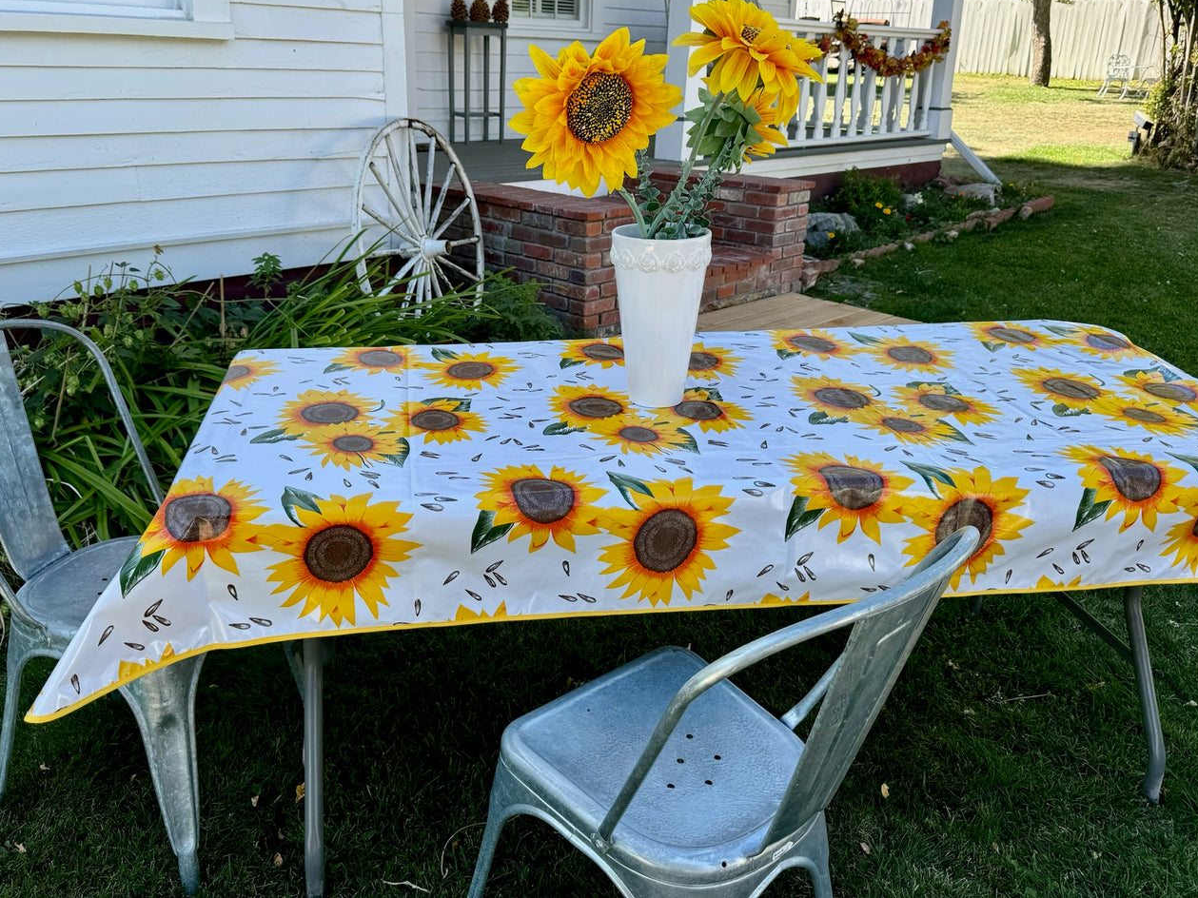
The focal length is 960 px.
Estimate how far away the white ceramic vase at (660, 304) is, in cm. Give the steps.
Endpoints: (637, 225), (637, 404)
True span ≈ 31.1 cm
Apparent span = 404 − 225 = 179 px
Distance = focal length × true span / apparent span = 960 × 31.1 / 179 = 166.8 cm
